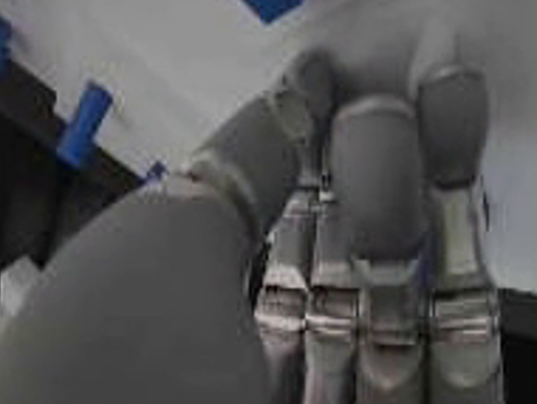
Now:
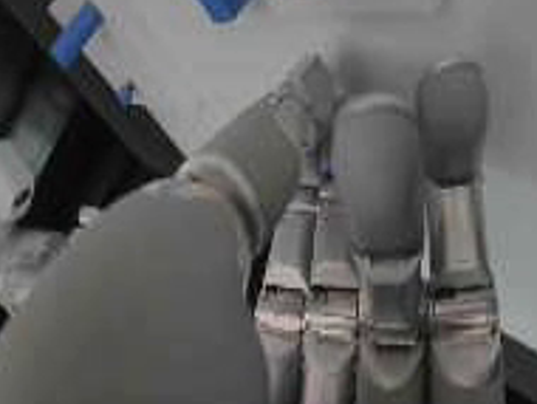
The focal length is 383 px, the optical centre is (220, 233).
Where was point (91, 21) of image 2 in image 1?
[99, 103]
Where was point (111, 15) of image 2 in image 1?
[121, 90]
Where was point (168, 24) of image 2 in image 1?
[190, 74]
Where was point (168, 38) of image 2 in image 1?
[193, 93]
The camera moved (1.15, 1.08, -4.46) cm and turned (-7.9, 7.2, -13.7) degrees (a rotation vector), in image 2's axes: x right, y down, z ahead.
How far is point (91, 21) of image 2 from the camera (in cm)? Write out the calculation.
Match in image 1: (99, 103)
Lens distortion: too large to triangulate
Estimated depth ≈ 20.6 cm
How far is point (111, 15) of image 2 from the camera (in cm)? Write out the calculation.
Match in image 1: (121, 90)
Lens distortion: too large to triangulate
Estimated depth ≈ 20.2 cm
